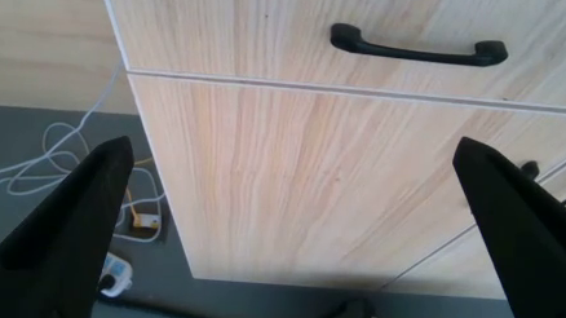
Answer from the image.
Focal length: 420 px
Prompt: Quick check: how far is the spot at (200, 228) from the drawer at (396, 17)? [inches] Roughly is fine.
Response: 18 in

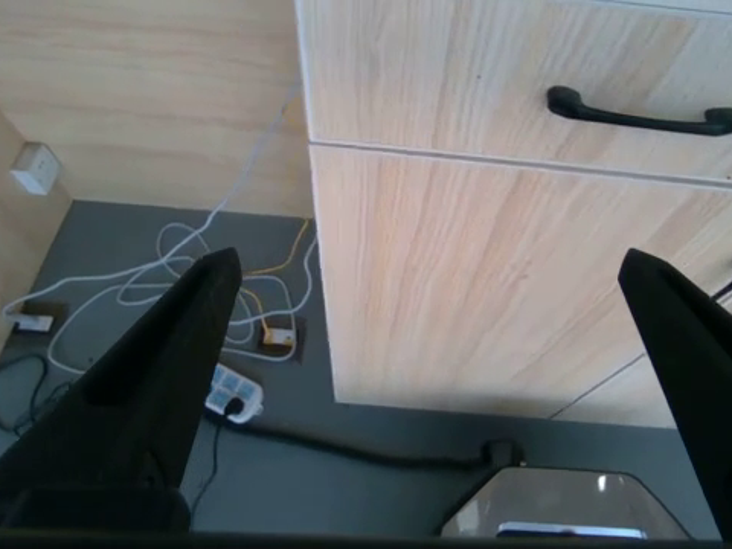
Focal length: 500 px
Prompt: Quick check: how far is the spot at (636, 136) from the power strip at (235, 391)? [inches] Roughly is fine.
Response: 34 in

